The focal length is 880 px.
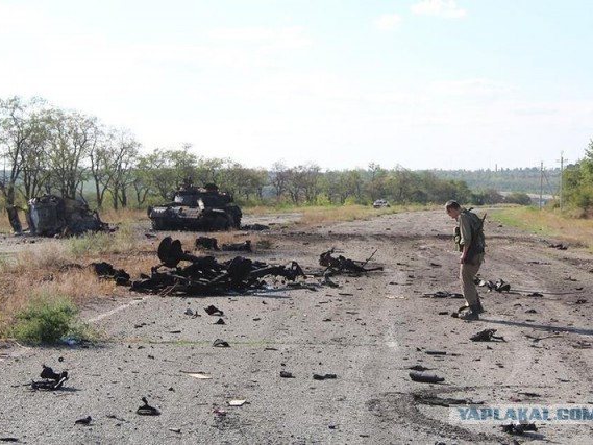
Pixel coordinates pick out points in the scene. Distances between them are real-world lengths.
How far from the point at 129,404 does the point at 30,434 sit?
3.34ft

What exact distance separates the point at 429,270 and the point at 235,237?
13.5m

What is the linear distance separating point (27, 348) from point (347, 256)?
640 inches

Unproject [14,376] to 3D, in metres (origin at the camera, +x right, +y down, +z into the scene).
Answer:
(-2.54, 1.38, 7.92)

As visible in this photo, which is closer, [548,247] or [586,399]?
[586,399]

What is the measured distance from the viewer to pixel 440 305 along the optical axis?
14.2m

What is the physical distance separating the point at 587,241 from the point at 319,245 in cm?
1158

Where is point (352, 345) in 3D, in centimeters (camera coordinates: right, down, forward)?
(64, 141, 1010)

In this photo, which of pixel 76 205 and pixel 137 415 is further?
pixel 76 205

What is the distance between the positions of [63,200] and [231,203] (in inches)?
366

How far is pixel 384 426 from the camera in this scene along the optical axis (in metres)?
6.53

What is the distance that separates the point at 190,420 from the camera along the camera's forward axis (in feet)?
21.7

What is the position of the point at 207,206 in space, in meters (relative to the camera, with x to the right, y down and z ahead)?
(-4.03, -0.71, 40.17)

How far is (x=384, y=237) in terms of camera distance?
3670 cm

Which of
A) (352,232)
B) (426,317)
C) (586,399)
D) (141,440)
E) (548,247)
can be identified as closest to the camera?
(141,440)

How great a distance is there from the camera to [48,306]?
393 inches

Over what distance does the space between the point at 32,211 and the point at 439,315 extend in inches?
1022

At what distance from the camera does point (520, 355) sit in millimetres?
9557

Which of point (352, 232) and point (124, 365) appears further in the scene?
point (352, 232)

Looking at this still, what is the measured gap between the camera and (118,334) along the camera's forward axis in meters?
10.6

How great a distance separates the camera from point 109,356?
902cm

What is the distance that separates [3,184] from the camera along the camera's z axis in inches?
2393

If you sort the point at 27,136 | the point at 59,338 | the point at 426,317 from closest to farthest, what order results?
1. the point at 59,338
2. the point at 426,317
3. the point at 27,136
